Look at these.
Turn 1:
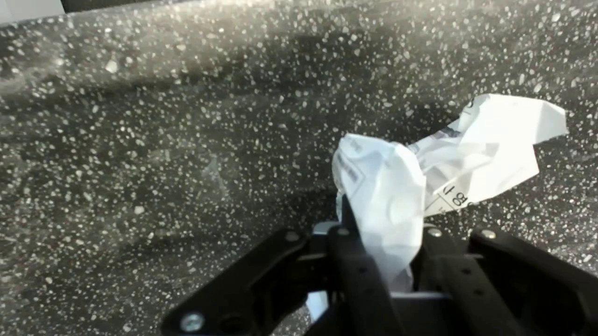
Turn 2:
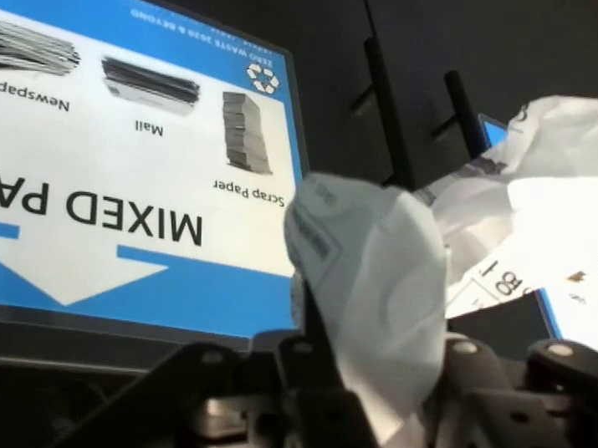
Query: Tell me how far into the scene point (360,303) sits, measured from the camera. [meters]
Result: about 0.130 m
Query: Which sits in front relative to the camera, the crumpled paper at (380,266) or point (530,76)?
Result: the crumpled paper at (380,266)
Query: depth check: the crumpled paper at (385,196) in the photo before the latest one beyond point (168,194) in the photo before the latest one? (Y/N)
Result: N
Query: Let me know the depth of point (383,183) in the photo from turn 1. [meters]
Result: about 0.125 m
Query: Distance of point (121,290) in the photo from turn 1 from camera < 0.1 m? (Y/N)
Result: N
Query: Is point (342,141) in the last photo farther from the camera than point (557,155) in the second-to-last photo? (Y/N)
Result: Y
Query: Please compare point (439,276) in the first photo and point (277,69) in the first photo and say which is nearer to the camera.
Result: point (439,276) in the first photo
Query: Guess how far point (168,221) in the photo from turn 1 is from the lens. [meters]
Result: about 0.185 m
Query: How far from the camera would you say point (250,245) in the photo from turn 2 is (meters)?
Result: about 0.336 m
